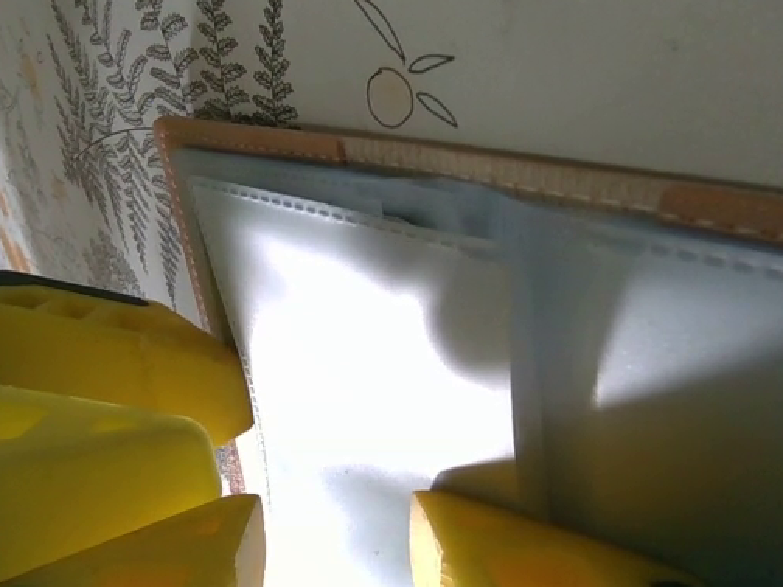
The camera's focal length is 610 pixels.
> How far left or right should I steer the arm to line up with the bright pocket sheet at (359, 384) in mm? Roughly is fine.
3 millimetres to the right
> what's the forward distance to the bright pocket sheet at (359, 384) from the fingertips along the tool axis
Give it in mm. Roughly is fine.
13 millimetres
